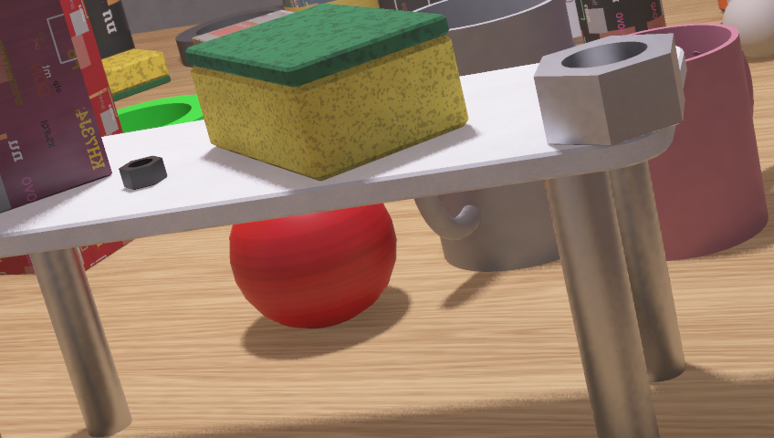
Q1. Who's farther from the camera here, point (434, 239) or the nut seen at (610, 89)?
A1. Point (434, 239) is more distant.

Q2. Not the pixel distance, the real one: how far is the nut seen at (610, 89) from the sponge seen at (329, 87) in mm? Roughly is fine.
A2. My estimate is 84 mm.

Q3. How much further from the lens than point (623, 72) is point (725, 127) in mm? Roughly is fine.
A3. I'd say 215 mm.

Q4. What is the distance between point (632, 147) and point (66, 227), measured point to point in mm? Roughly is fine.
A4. About 177 mm apart.

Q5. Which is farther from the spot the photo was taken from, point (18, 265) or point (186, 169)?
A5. Point (18, 265) is farther.

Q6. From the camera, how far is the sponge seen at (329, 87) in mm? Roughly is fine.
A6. The depth is 431 mm.

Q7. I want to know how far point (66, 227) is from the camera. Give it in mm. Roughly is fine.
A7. I'd say 458 mm.

